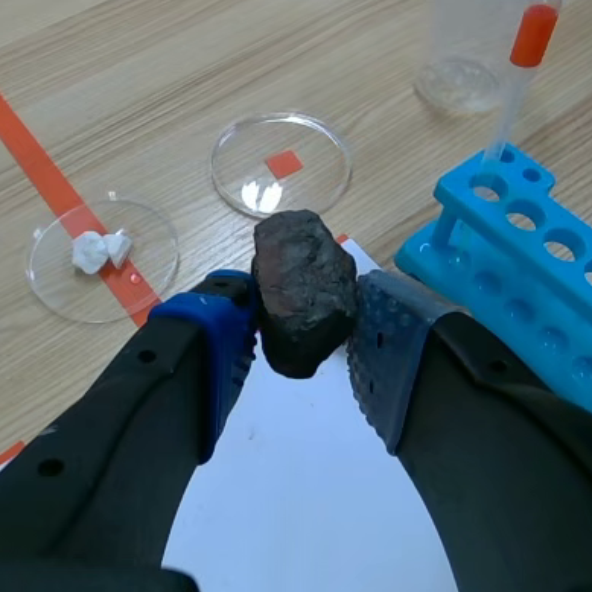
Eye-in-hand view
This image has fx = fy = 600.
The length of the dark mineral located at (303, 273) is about 36 millimeters.
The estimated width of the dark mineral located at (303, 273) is 22 millimeters.
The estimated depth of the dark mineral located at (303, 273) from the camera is 131 millimeters.
